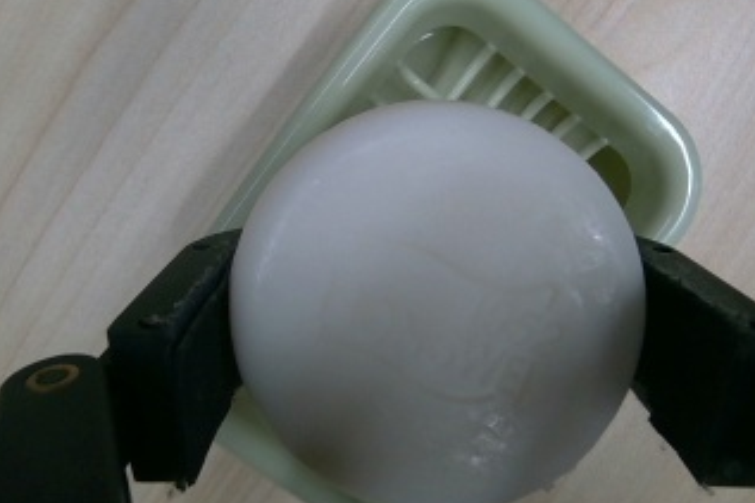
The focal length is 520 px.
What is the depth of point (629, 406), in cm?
15.5
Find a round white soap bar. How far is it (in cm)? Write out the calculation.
Pixel: (439, 289)
Edge pixels: (232, 307), (641, 307)
Span in the image = 641 − 232 = 409 px
Actual span ≈ 6.2 cm
Distance from the camera = focal length × actual span / span in the image = 520 × 6.2 / 409 = 7.9 cm
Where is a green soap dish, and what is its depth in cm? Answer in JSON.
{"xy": [460, 39], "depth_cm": 13.0}
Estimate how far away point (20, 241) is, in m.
0.145
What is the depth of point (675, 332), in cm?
7.8
